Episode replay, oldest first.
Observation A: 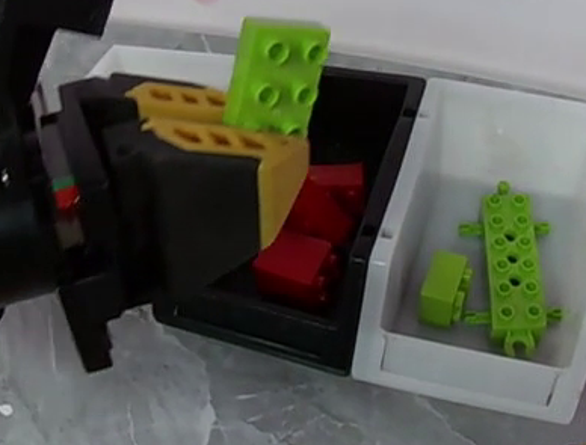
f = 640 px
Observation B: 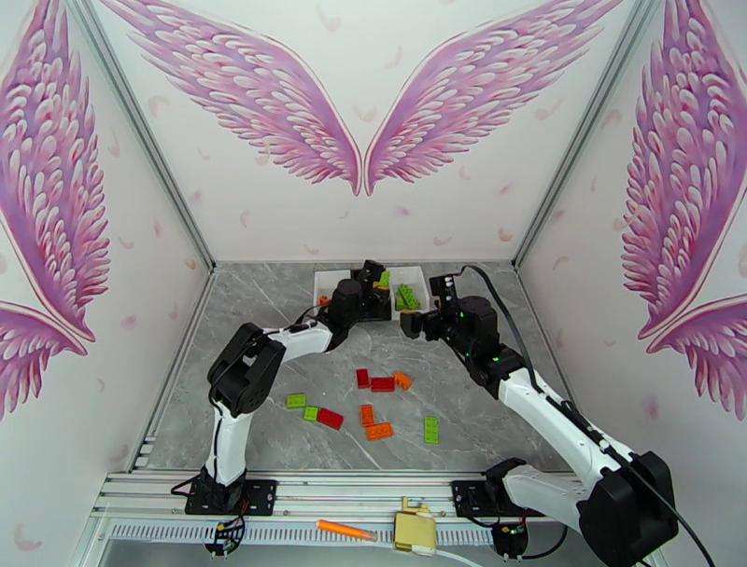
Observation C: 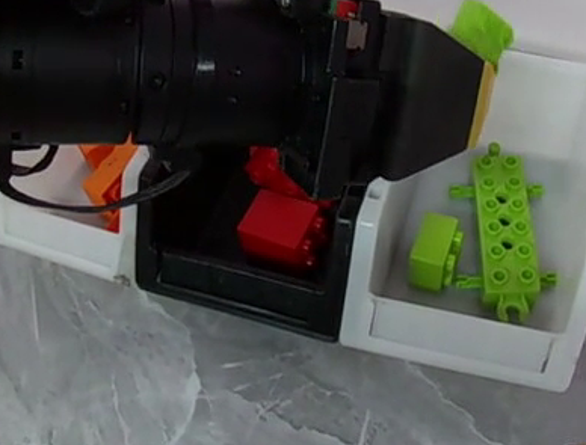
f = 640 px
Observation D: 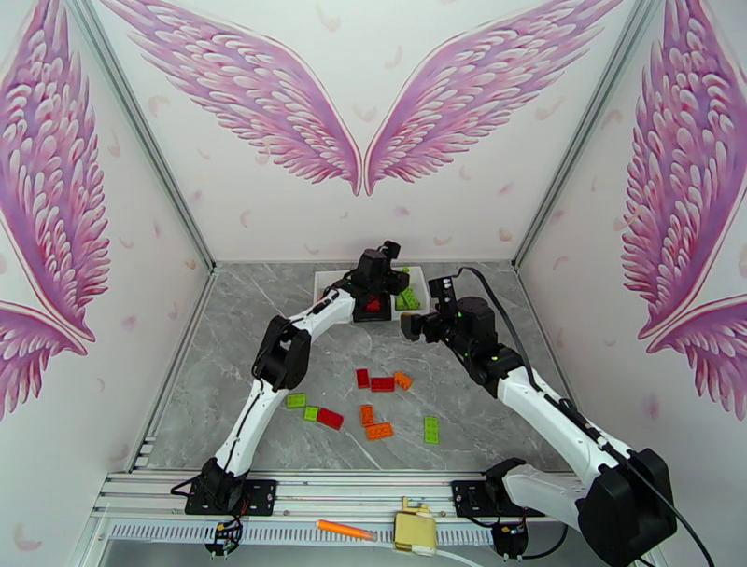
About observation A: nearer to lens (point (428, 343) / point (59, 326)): point (428, 343)
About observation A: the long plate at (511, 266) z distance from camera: 35.9 cm
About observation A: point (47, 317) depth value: 40.9 cm
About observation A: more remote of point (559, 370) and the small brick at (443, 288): the small brick at (443, 288)
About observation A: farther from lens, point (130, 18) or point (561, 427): point (130, 18)
